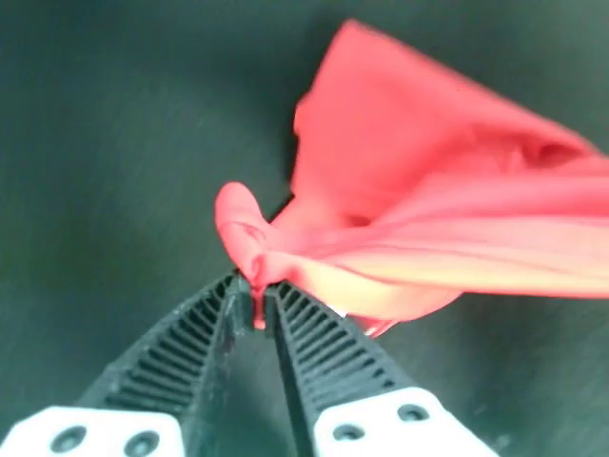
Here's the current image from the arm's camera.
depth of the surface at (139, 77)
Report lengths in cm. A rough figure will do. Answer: It's 31 cm away.
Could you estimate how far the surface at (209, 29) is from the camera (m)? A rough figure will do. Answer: Depth: 0.30 m.
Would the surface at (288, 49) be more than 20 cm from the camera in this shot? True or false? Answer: true
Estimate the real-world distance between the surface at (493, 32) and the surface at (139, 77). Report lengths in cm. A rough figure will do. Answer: About 24 cm.
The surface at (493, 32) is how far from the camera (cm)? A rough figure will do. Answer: I'd estimate 24 cm.
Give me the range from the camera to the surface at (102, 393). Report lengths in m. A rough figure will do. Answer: It's 0.08 m away.
